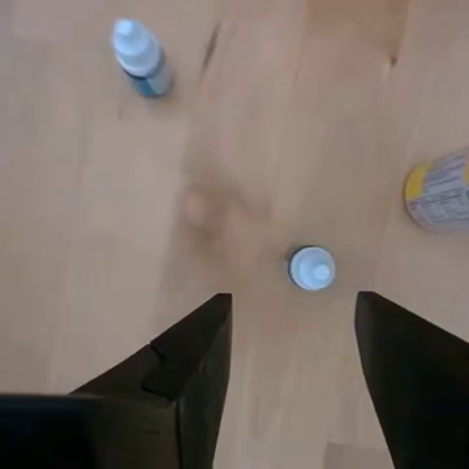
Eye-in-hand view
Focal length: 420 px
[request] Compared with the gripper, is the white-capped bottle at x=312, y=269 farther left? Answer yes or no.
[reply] no
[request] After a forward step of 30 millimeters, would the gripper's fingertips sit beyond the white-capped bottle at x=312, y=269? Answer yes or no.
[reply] no
